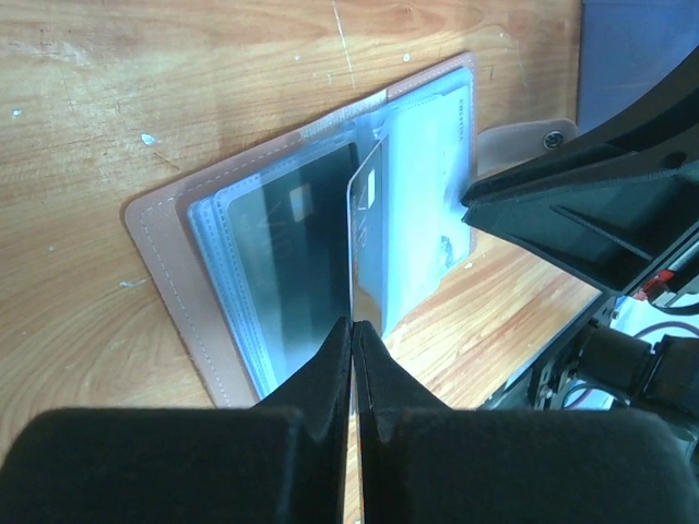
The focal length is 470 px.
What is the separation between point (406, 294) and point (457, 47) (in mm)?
108

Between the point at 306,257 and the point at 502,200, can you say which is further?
the point at 502,200

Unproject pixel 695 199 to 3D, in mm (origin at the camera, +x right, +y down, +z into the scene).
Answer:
(137, -25, 183)

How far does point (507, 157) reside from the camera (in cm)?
24.5

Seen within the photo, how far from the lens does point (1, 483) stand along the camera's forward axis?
3.1cm

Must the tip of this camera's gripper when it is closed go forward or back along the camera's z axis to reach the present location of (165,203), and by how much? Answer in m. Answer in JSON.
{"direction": "back", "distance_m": 0.018}

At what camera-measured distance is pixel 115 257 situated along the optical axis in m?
0.13

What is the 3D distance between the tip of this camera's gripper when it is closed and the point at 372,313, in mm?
44

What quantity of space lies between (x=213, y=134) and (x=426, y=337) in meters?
0.17

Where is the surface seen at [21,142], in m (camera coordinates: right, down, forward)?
(-0.072, -0.026, 0.104)

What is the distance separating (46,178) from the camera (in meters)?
0.11

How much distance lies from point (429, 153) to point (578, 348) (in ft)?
1.19

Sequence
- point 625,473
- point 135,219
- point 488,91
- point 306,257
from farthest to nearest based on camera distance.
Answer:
point 488,91
point 306,257
point 135,219
point 625,473

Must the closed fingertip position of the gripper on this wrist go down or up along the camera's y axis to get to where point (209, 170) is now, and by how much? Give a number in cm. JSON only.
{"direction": "up", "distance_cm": 4.6}

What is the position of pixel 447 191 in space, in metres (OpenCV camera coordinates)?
(0.044, -0.032, 0.211)

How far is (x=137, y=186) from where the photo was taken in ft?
0.41

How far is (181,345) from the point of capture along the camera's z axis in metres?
0.15

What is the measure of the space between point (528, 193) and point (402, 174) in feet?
0.18

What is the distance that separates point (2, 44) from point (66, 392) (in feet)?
0.28

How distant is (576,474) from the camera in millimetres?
31

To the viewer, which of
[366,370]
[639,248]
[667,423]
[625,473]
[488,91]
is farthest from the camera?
[667,423]

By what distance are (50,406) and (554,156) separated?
0.21 m

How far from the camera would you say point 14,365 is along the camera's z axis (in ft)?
0.38

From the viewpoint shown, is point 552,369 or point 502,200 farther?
point 552,369

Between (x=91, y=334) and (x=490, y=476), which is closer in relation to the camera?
(x=490, y=476)

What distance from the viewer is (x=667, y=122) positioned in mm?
197

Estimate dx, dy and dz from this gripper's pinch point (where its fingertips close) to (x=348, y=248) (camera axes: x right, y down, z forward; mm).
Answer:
(-2, -25, 33)
